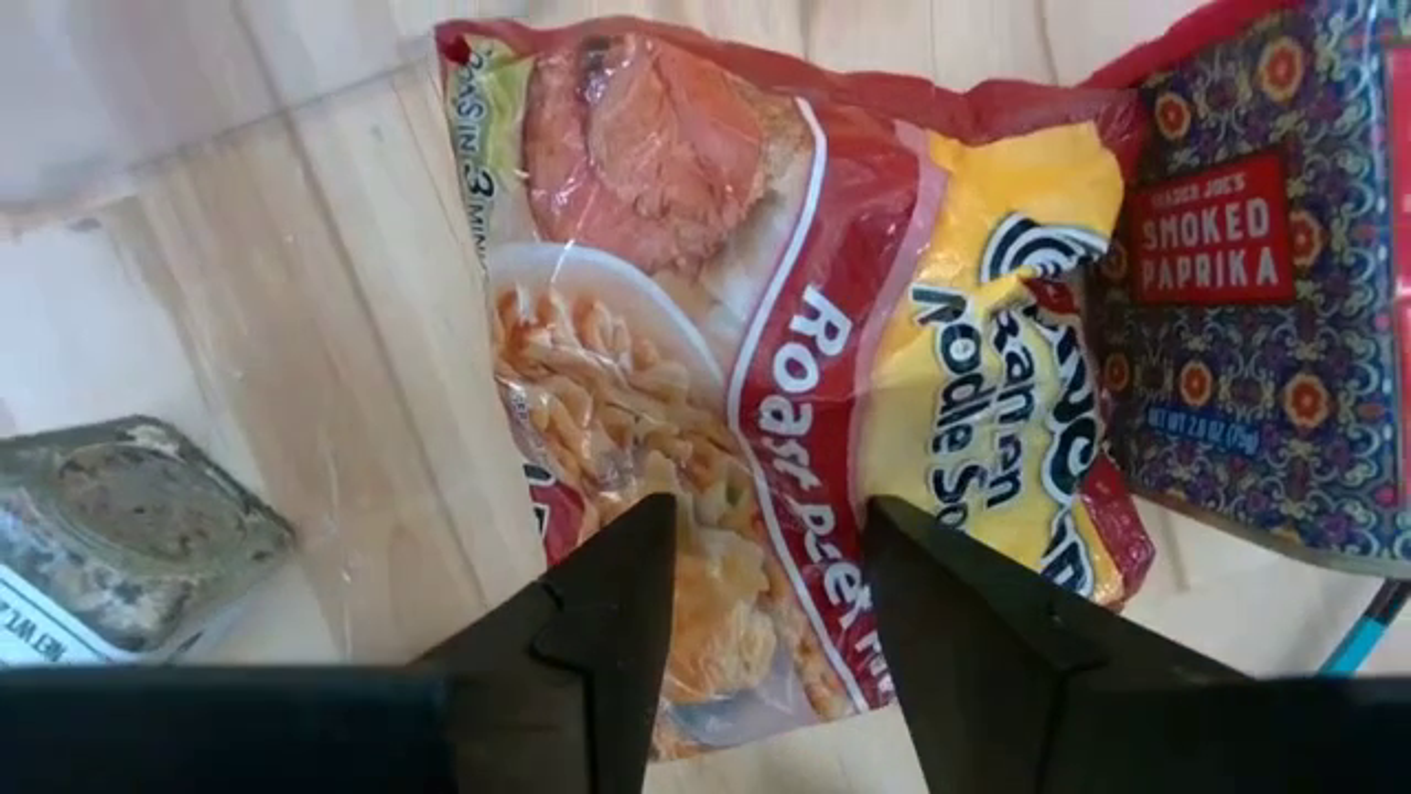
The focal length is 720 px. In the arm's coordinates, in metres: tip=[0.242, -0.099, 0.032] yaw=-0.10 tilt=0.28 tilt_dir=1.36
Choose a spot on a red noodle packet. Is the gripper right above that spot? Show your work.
Red noodle packet: at (772, 378)
Where the gripper would land: (775, 521)
Gap right in the picture ≈ -0.002 m
Gap up in the picture ≈ 0.022 m
Picture right, in the arm's axes = (cos(yaw), sin(yaw)) = (cos(-0.10), sin(-0.10)) = (0.995, -0.100)
Picture up, in the arm's axes = (-sin(yaw), cos(yaw)) = (0.100, 0.995)
Move = gap right × picture right + gap up × picture up = -0.002 × (0.995, -0.100) + 0.022 × (0.100, 0.995) = (0.000, 0.022) m
New position = tip + move = (0.242, -0.099) + (0.000, 0.022) = (0.242, -0.077) m
Distance to move = √(0.000² + 0.022²) = 0.022 m
Lined up (within 0.02 m)? 0.022 ≥ 0.02, so no
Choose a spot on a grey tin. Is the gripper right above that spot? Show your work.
Grey tin: at (120, 519)
Where the gripper would land: (775, 521)
Gap right in the picture ≈ -0.115 m
Gap up in the picture ≈ -0.005 m
Picture right, in the arm's axes = (cos(yaw), sin(yaw)) = (cos(-0.10), sin(-0.10)) = (0.995, -0.100)
Picture up, in the arm's axes = (-sin(yaw), cos(yaw)) = (0.100, 0.995)
Move = gap right × picture right + gap up × picture up = -0.115 × (0.995, -0.100) + (-0.005) × (0.100, 0.995) = (-0.115, 0.007) m
New position = tip + move = (0.242, -0.099) + (-0.115, 0.007) = (0.127, -0.092) m
Distance to move = √((-0.115)² + 0.007²) = 0.115 m
Lined up (within 0.02 m)? 0.115 ≥ 0.02, so no
